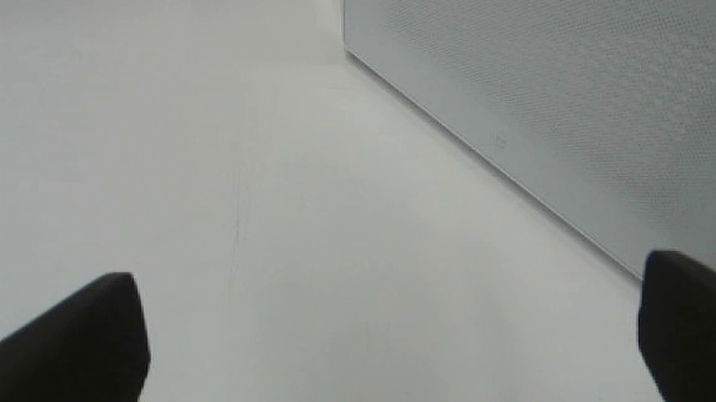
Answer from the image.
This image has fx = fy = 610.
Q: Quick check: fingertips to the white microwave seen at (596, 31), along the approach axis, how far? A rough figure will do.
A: ~226 mm
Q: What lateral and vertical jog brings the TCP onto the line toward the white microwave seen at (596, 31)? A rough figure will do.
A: Right: 109 mm, then up: 17 mm
